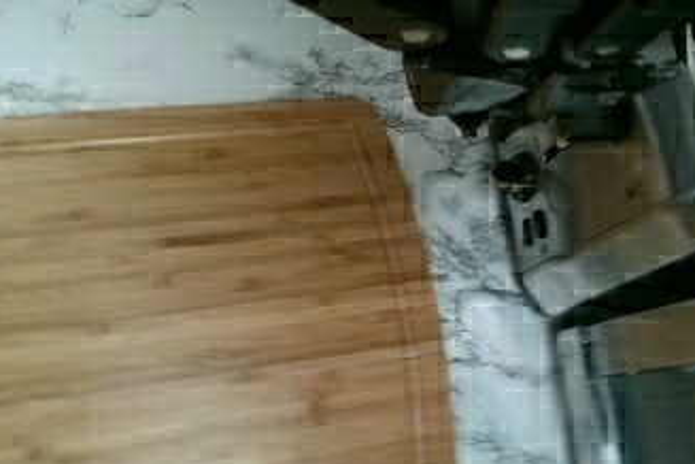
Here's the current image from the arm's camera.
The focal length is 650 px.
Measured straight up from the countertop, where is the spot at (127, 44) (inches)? 0.0 inches.
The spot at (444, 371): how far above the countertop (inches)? 0.7 inches.
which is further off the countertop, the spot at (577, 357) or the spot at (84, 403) The spot at (577, 357).
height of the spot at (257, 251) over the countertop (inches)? 0.8 inches.
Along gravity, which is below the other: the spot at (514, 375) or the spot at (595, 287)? The spot at (514, 375).
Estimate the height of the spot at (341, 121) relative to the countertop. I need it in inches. 0.8 inches.
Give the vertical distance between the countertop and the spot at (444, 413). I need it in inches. 0.7 inches.
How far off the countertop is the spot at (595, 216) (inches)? 4.5 inches.
